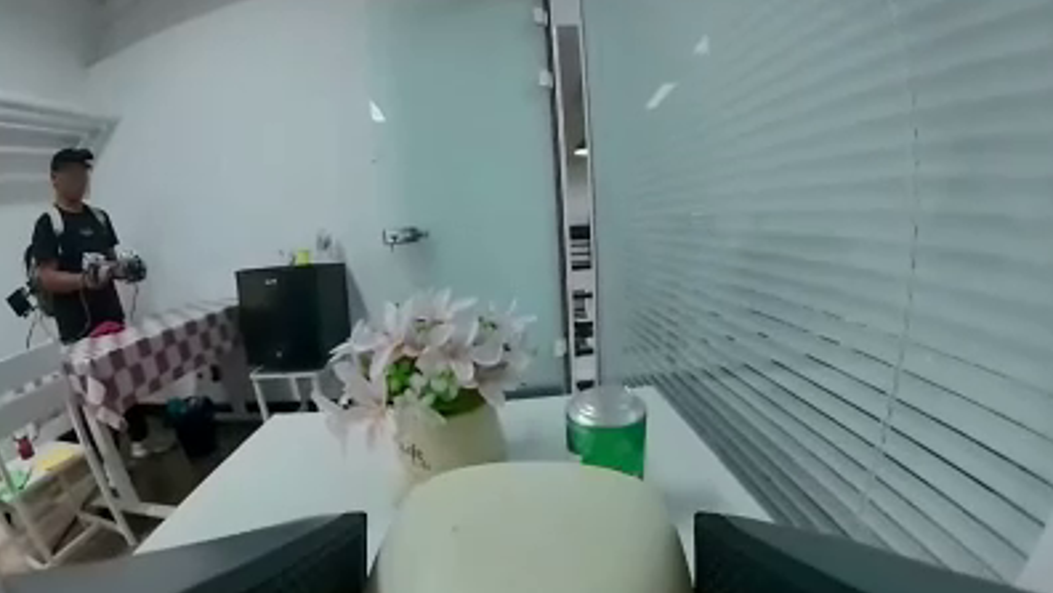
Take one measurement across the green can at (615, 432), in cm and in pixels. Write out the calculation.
True span ≈ 5.9 cm
Opposite edges: (567, 432), (644, 432)
Apparent span = 644 − 567 = 77 px
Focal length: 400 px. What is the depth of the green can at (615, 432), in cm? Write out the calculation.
Distance from the camera = focal length × true span / apparent span = 400 × 5.9 / 77 = 30.6 cm
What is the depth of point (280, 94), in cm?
178.7
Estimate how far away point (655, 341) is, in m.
0.768
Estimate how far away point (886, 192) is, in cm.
22.3
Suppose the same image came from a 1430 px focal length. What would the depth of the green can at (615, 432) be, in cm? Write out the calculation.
Distance from the camera = focal length × true span / apparent span = 1430 × 5.9 / 77 = 109.6 cm
